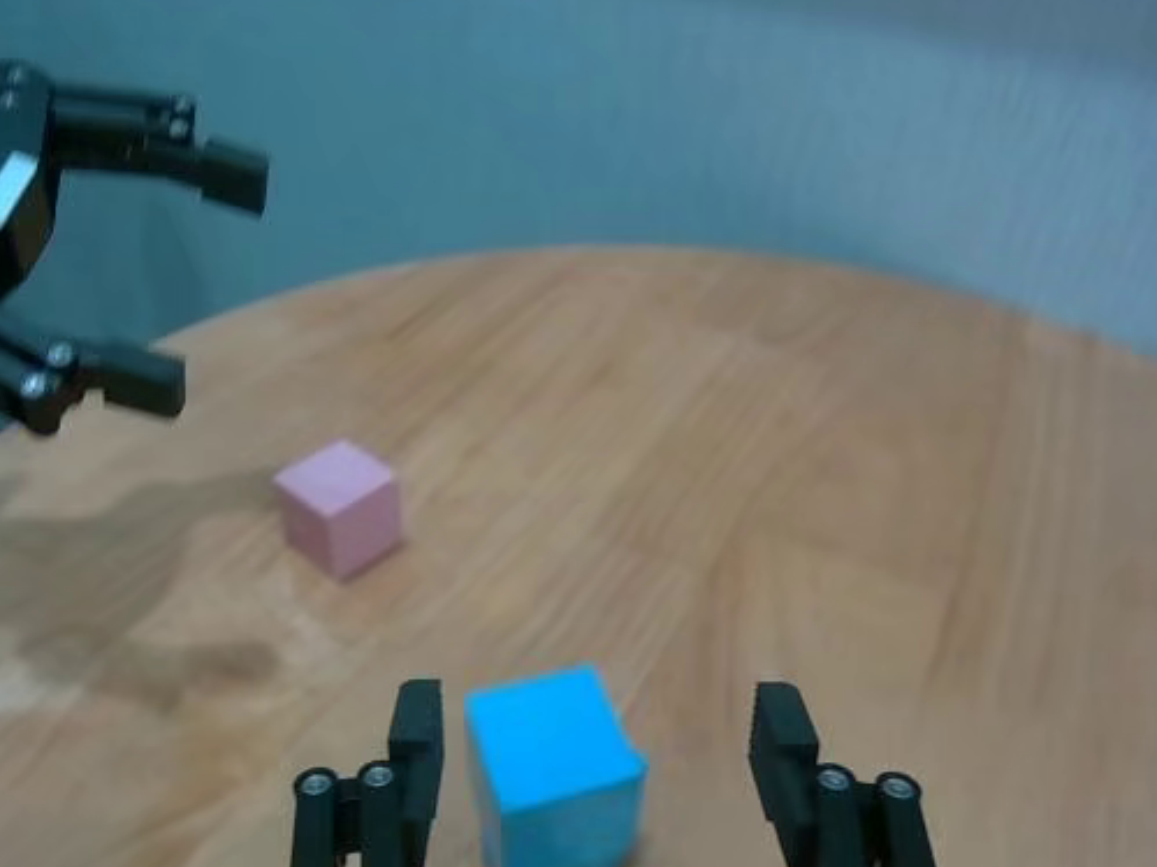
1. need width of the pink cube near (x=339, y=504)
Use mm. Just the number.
41
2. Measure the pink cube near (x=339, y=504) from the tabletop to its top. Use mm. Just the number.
31
